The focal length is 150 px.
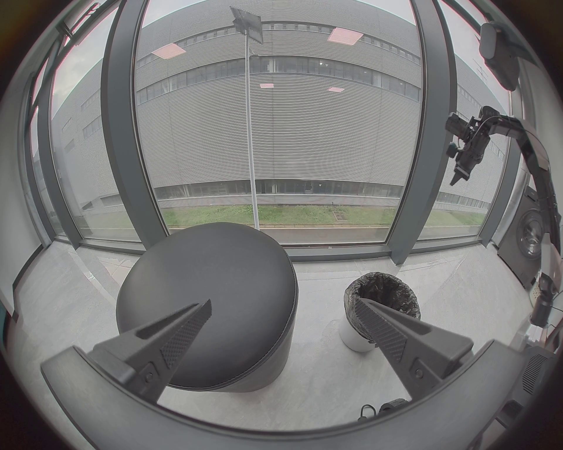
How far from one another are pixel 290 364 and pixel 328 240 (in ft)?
2.077

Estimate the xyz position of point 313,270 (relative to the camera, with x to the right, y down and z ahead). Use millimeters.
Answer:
(158, 226, 767)

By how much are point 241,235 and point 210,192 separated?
1.699 ft

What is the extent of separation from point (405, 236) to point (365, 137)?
0.559 m

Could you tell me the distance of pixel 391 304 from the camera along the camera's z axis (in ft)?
1.386

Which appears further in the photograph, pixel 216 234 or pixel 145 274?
pixel 216 234

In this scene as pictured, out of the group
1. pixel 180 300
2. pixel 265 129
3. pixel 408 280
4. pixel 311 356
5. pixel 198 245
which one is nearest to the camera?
pixel 180 300

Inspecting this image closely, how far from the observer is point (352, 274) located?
74.0 centimetres

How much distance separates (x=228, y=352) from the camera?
12.6 centimetres

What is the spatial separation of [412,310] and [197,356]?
53.7 centimetres

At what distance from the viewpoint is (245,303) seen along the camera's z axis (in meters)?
0.172

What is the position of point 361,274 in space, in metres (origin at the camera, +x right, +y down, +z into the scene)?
(0.414, 0.255, 0.735)

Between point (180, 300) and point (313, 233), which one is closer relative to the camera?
point (180, 300)

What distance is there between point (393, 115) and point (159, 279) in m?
0.939

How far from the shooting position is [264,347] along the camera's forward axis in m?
0.136

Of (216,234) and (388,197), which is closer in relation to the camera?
(216,234)

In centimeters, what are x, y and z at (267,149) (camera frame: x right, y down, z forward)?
(-6.2, -31.9, 58.7)

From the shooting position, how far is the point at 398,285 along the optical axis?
41.4cm

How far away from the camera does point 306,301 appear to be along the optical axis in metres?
0.622

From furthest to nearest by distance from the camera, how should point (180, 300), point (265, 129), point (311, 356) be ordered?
point (265, 129) > point (311, 356) > point (180, 300)

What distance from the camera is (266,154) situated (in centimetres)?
59.7

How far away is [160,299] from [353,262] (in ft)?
2.831

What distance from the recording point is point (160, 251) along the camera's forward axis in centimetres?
22.5
